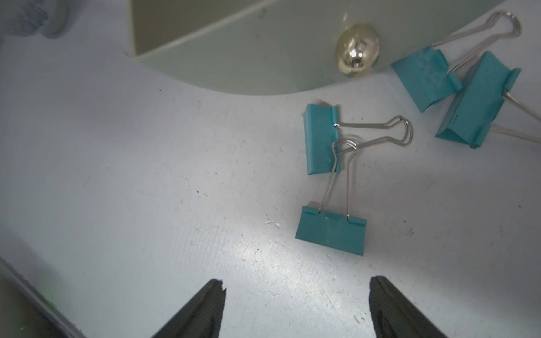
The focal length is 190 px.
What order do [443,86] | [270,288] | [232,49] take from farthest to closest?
[270,288] → [443,86] → [232,49]

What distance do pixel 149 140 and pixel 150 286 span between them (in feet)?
0.467

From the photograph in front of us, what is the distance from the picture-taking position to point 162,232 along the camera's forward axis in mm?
194

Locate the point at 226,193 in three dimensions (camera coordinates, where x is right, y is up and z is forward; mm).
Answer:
(-49, -16, 177)

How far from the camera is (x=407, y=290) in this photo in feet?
0.437

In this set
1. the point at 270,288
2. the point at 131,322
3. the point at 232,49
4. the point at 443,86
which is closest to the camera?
the point at 232,49

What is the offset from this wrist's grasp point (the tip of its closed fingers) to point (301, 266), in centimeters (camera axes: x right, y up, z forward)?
(1.3, -1.8, 6.0)

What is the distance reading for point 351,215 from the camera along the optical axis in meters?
0.146

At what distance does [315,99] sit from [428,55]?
7.9cm

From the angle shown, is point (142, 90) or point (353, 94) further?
point (142, 90)

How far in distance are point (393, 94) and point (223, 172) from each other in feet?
0.503

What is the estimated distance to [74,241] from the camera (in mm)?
225

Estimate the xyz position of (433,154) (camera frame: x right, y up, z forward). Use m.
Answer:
(0.108, 0.014, 0.134)

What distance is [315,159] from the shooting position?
0.465ft

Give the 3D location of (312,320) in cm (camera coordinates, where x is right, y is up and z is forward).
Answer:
(2.6, -10.7, 15.0)

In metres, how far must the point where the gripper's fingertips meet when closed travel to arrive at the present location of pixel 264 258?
0.073

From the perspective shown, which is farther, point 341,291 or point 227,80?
point 341,291

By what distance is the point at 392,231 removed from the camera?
0.452ft

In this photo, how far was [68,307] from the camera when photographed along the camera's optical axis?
0.725 feet

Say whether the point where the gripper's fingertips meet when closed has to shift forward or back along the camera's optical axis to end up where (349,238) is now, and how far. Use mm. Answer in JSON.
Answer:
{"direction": "forward", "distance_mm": 42}

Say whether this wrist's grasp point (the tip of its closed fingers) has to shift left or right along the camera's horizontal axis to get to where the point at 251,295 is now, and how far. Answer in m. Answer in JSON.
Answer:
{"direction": "left", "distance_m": 0.030}

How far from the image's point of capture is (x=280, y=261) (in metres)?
0.160

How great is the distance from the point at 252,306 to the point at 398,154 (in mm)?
166

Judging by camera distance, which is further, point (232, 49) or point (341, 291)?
point (341, 291)

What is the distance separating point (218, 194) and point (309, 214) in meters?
0.087

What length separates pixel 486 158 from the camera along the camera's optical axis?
0.125m

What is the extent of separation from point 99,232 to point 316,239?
0.247 meters
